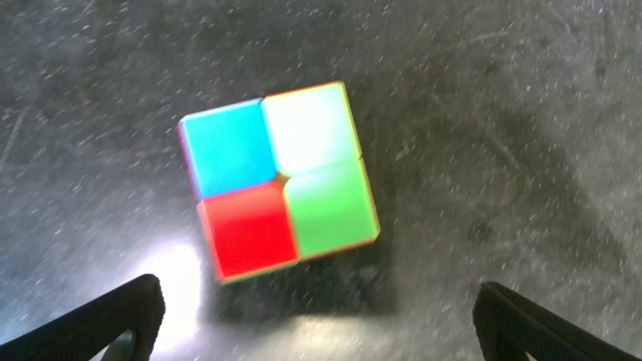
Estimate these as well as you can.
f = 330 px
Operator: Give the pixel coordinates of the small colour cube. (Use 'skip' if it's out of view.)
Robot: 279,181
